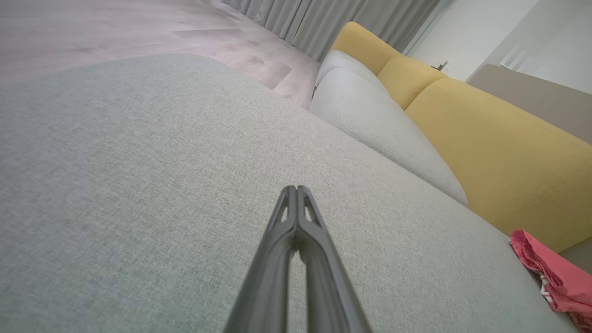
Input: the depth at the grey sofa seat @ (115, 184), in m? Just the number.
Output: 0.155
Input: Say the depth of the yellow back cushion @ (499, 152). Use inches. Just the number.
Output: 30.5
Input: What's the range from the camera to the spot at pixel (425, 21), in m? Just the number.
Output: 2.951
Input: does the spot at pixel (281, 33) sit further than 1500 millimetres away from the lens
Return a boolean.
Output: true
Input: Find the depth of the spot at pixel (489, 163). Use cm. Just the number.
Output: 78.9
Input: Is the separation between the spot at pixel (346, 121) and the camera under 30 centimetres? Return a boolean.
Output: false
